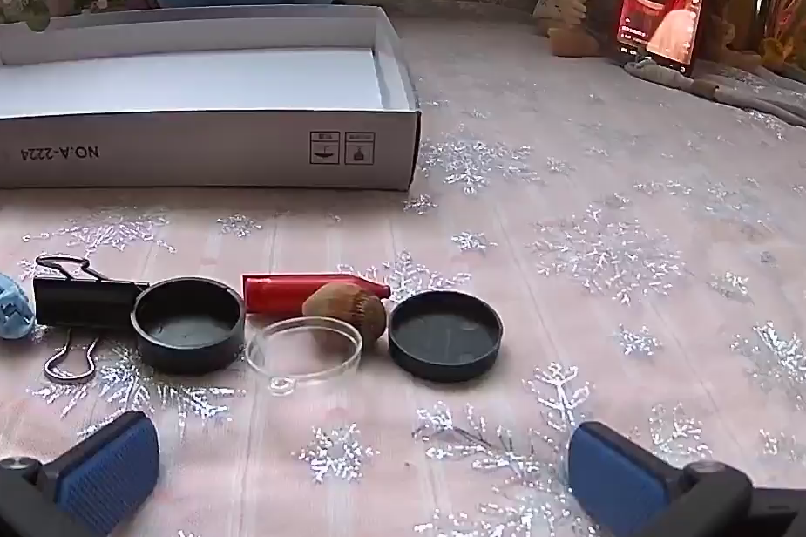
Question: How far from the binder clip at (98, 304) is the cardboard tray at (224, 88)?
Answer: Looks like 0.224 m.

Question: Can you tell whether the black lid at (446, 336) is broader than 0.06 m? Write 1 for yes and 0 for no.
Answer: 0

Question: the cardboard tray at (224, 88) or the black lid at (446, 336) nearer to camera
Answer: That's the black lid.

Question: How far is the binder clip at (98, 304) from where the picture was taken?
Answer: Roughly 0.179 m.

